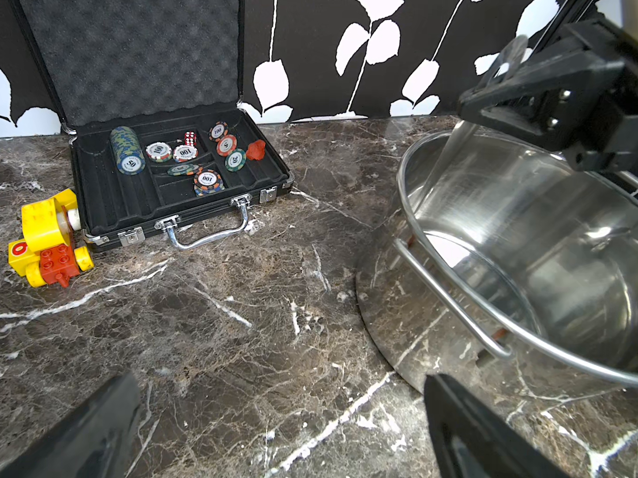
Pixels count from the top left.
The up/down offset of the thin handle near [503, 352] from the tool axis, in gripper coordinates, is 3 in down.
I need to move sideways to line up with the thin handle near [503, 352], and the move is 6 in to the right.
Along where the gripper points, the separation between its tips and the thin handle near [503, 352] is 3 in.
